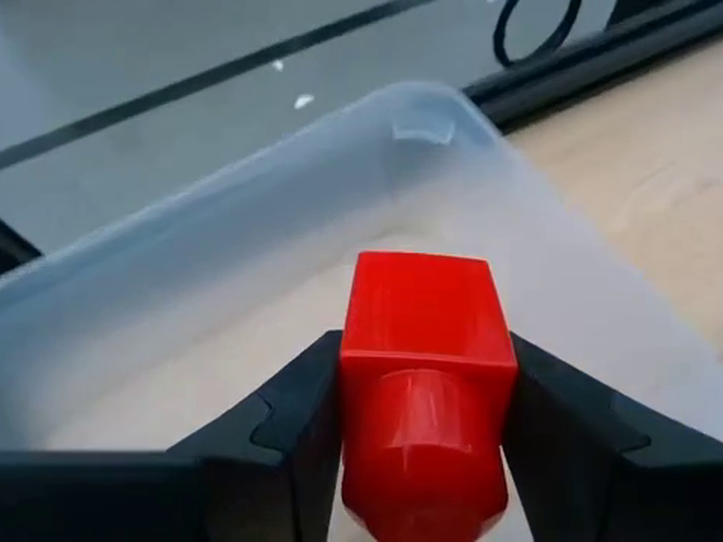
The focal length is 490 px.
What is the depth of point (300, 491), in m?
0.067
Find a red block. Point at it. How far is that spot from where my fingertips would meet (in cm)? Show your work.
Where the fingertips would meet: at (415, 361), depth ≈ 11.0 cm
Red block: at (422, 383), depth ≈ 8.2 cm
Ahead = object depth − fingertip depth = 8.2 − 11.0 = -2.8 cm
Right of the fingertips ≈ -0.1 cm
Down from the fingertips ≈ -0.1 cm
Distance = √(ahead² + right² + down²) = √((-2.8)² + (-0.1)² + (-0.1)²) = 2.8 cm
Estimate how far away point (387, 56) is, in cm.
150.4
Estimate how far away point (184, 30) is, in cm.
160.2
